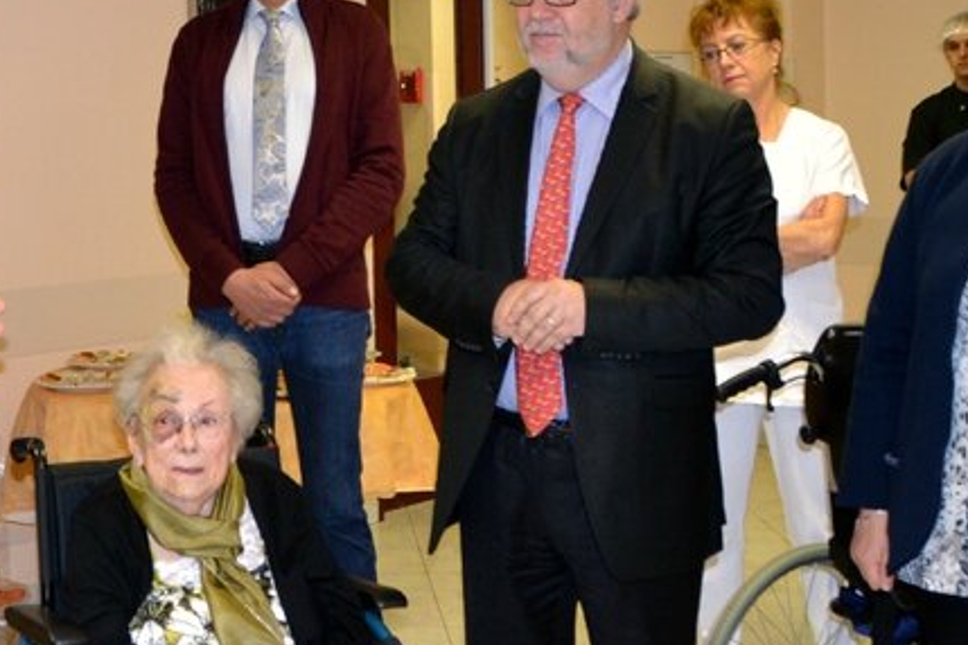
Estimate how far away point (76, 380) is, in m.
5.156
